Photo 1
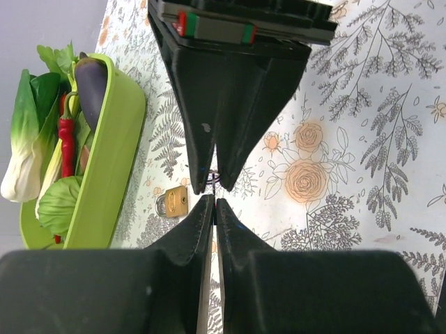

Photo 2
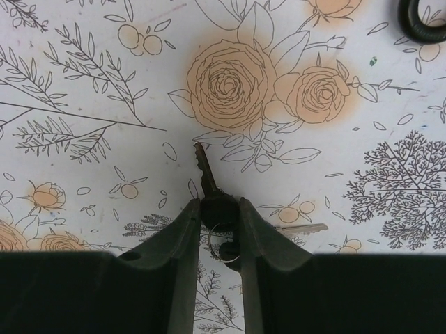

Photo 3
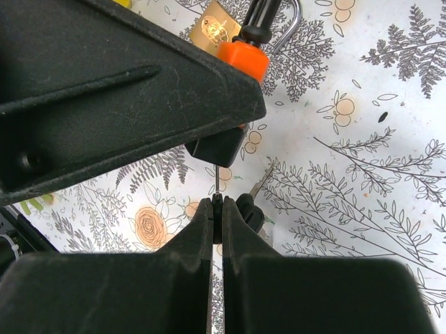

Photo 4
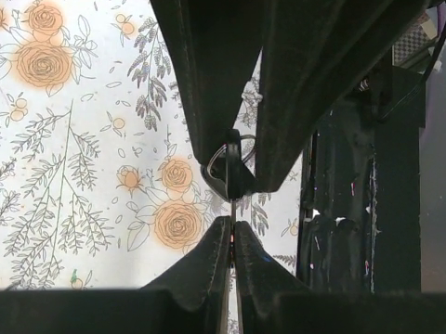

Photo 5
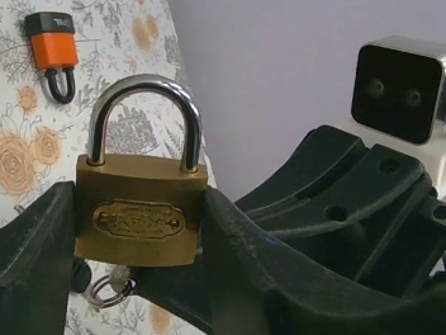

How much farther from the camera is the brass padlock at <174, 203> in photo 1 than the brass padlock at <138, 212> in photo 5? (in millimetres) 205 mm
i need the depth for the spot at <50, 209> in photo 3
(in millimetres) Approx. 350 mm
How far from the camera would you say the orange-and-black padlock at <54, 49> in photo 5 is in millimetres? Approx. 367 mm
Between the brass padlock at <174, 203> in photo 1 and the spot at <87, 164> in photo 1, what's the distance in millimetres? Approx. 136 mm
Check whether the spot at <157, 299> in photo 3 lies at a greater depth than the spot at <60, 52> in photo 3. No
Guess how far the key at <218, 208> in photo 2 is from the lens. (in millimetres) Approx. 147 mm
